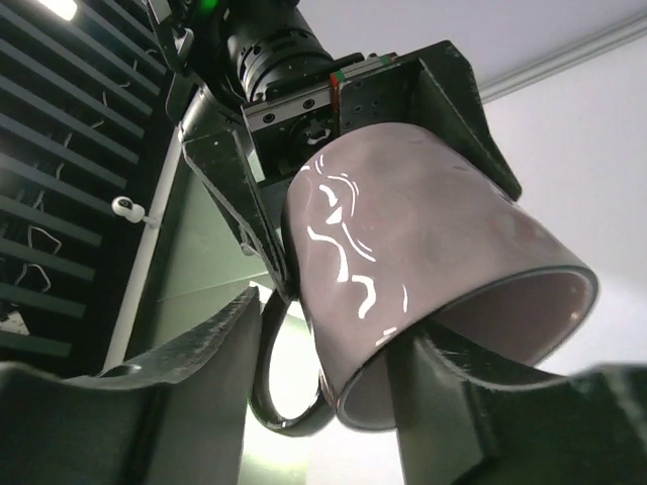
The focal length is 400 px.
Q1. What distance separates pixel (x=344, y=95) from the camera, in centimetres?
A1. I'd estimate 19 cm.

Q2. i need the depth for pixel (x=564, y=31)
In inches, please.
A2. It's 31 in away.

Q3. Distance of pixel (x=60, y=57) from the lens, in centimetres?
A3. Looks like 210 cm.

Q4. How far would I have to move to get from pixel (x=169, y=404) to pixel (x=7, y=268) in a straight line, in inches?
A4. The distance is about 94 in.

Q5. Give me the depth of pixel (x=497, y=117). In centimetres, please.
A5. That's 87 cm.

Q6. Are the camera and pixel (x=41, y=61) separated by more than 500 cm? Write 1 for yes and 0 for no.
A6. 0

